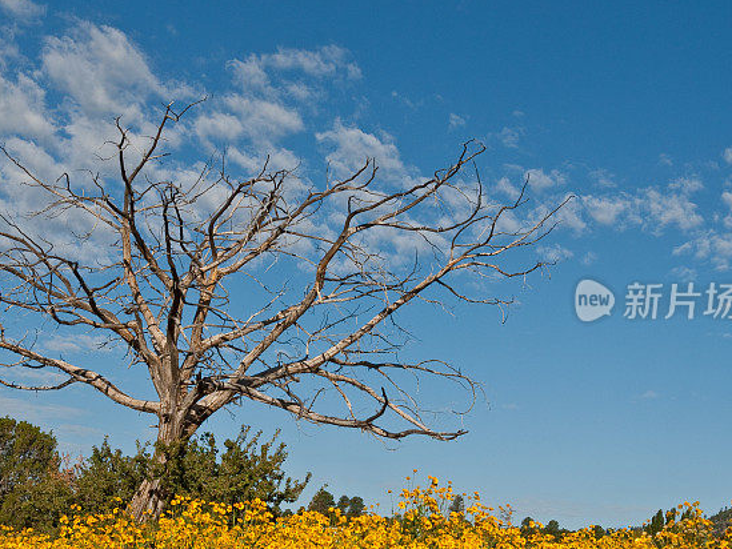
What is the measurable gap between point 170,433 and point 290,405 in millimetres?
2300

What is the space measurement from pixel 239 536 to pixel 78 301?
26.5 feet

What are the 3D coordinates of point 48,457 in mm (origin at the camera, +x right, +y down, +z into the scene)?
(-10718, 6201, 25403)

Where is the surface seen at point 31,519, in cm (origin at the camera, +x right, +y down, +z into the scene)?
(-724, 530, 1621)

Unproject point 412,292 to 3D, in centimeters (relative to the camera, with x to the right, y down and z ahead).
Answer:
(88, 35, 1464)

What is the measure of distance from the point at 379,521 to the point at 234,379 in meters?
6.45

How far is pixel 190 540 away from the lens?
7.96 meters

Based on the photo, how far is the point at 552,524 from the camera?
72.2 ft

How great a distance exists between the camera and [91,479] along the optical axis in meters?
13.7

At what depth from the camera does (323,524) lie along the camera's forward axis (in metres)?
8.18

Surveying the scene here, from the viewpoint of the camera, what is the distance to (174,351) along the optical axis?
44.8ft

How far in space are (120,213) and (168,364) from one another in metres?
2.92

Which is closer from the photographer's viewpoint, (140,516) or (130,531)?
(130,531)

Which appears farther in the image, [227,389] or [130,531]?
[227,389]

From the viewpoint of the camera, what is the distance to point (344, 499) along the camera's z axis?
28736 millimetres

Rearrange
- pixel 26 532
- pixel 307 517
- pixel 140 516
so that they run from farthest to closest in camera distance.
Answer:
pixel 140 516 > pixel 26 532 > pixel 307 517

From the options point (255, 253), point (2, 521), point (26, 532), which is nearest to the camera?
point (26, 532)

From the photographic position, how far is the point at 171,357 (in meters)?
13.7

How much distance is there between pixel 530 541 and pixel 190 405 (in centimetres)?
715

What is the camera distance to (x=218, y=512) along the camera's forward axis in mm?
9367

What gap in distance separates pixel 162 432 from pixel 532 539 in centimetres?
767

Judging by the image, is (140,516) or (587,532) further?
(140,516)

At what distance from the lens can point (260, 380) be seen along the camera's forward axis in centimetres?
1456
